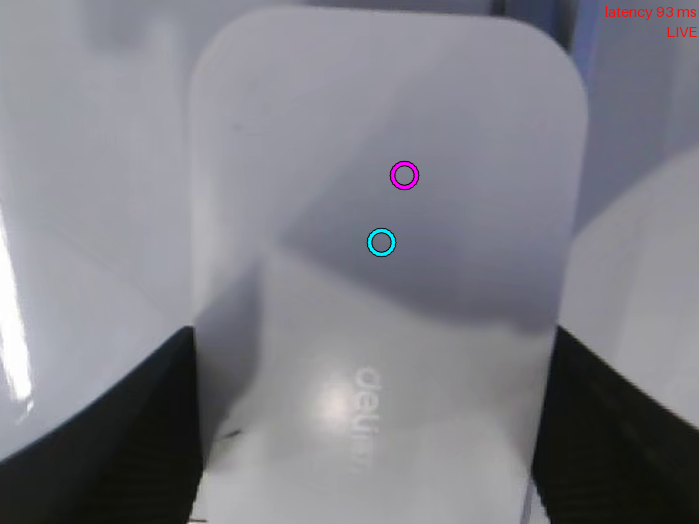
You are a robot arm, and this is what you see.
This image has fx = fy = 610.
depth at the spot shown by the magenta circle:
10 cm
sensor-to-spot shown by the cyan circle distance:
10 cm
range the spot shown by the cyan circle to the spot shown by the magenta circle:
1 cm
